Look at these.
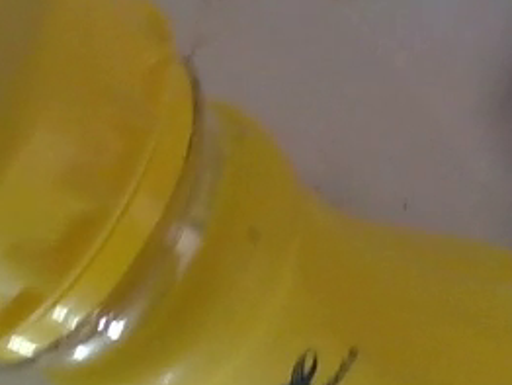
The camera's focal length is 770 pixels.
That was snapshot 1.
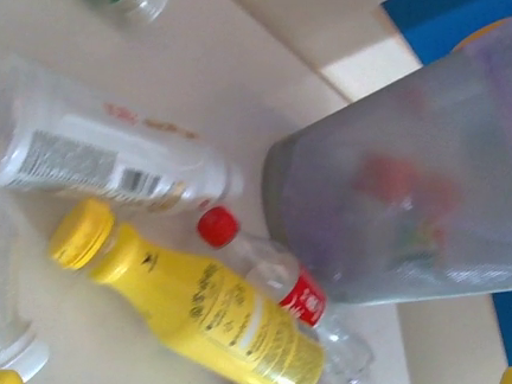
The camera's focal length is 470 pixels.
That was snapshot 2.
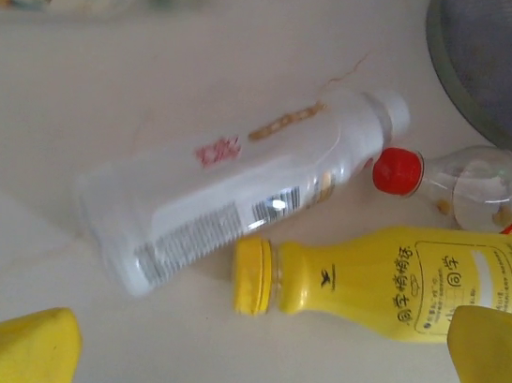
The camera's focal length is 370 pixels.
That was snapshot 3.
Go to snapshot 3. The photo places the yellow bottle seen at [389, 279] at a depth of 19.1 cm.
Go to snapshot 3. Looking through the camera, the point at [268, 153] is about 18.2 cm away.
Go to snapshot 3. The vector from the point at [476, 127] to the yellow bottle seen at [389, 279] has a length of 19.4 cm.
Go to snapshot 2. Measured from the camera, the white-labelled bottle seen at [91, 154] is 25.2 cm away.
